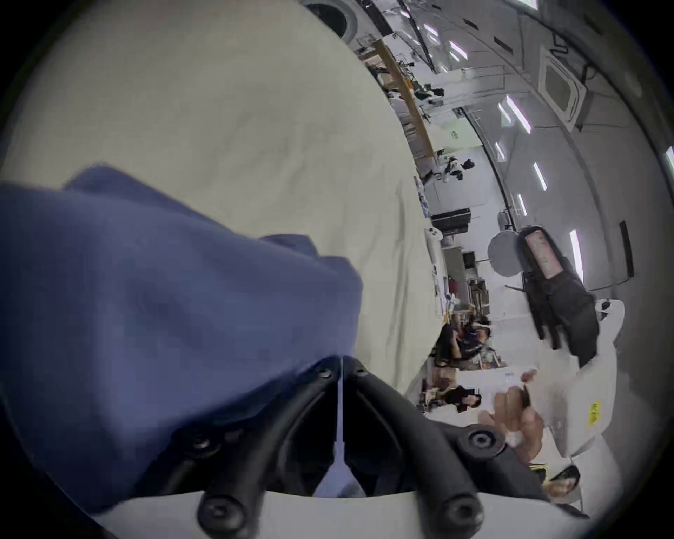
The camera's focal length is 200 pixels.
range to the point at x=499, y=296 ... 4350 millimetres.
the point at x=288, y=153 → the point at x=499, y=296 length ... 6266 millimetres.
the point at x=358, y=162 z-depth ... 235 millimetres.
